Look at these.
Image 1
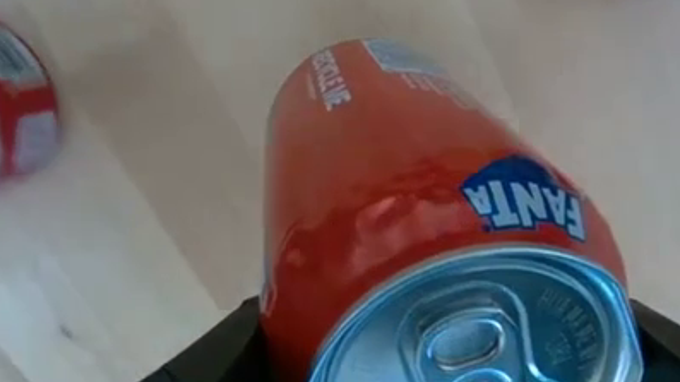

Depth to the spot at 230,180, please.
217 millimeters
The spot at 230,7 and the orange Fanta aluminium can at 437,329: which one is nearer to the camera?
the orange Fanta aluminium can at 437,329
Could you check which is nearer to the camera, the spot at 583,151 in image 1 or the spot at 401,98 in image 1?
the spot at 401,98 in image 1
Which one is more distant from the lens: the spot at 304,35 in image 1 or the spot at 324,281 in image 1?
the spot at 304,35 in image 1
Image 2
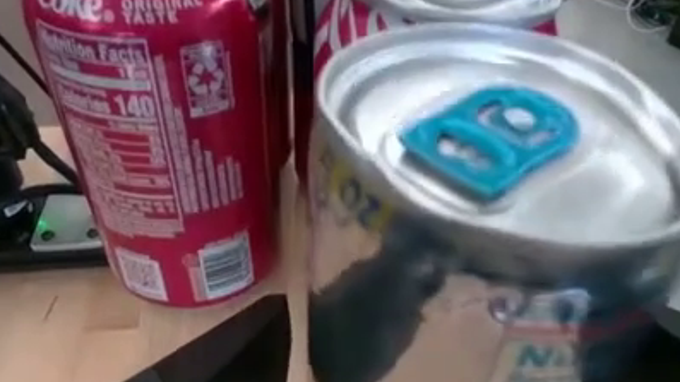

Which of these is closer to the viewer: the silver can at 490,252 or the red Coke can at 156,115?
the silver can
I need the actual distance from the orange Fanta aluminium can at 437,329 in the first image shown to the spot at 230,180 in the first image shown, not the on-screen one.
153 millimeters
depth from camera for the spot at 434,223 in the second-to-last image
71 millimeters
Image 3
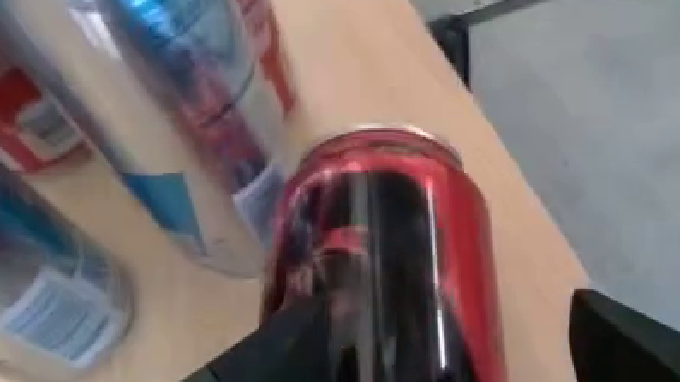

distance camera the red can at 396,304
108 millimeters
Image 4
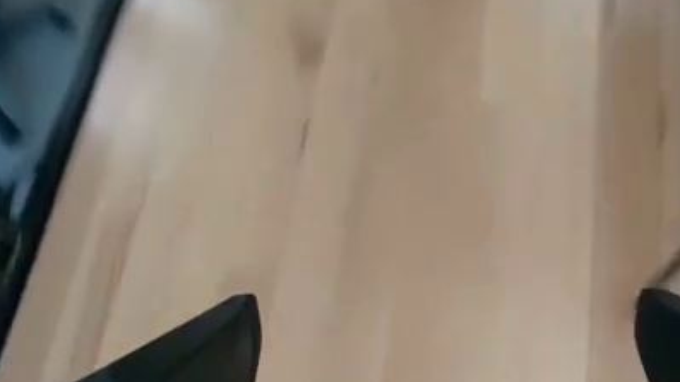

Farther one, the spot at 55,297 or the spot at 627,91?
the spot at 55,297
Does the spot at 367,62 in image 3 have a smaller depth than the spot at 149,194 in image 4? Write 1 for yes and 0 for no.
1
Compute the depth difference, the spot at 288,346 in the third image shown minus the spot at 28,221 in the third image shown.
-73 millimeters
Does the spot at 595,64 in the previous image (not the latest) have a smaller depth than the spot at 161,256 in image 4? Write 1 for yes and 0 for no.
0
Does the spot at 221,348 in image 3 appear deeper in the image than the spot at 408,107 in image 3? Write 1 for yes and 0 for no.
0
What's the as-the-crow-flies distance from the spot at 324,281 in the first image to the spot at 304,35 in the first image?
141 millimeters
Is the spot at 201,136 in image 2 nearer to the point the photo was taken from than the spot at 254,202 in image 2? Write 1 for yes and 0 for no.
1
